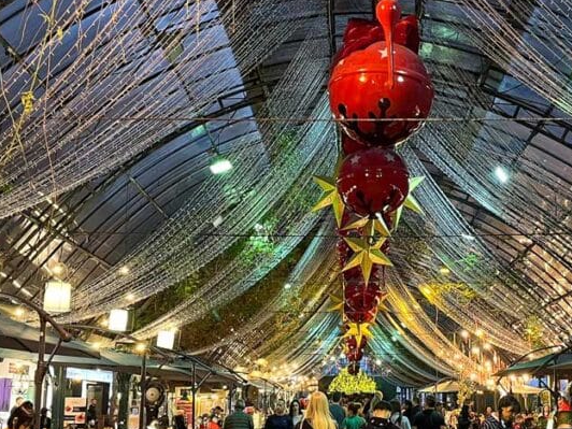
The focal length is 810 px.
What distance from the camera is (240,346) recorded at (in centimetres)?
2176

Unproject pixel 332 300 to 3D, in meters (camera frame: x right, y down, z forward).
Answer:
(1.05, 1.91, 17.81)

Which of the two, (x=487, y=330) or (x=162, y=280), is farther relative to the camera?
(x=487, y=330)

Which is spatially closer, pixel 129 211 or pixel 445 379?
pixel 129 211

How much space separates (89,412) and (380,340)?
11.9 meters

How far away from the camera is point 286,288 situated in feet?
61.1

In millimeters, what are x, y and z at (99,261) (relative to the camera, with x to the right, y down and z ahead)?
(-4147, 1069, 18473)

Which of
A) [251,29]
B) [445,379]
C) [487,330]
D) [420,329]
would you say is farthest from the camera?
[445,379]

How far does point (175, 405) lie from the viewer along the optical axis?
27.0 m

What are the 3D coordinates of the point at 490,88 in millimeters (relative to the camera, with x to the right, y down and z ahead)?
(3673, -2254, 14251)

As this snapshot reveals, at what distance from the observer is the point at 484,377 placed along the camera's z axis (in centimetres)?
2300

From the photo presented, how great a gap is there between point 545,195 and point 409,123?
1476 cm

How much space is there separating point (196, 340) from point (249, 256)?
5.30 m

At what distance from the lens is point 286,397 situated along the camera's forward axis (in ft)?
170

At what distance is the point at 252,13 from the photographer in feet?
33.6

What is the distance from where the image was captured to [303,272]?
59.6ft

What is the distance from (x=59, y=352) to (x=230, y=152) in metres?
5.34

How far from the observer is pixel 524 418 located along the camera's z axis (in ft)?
40.8

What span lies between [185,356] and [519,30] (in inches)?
296

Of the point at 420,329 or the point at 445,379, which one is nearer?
the point at 420,329

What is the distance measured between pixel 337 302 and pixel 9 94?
7.36 meters

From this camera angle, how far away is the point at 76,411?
776 inches

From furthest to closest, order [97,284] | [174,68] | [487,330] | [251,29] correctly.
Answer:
1. [487,330]
2. [97,284]
3. [251,29]
4. [174,68]
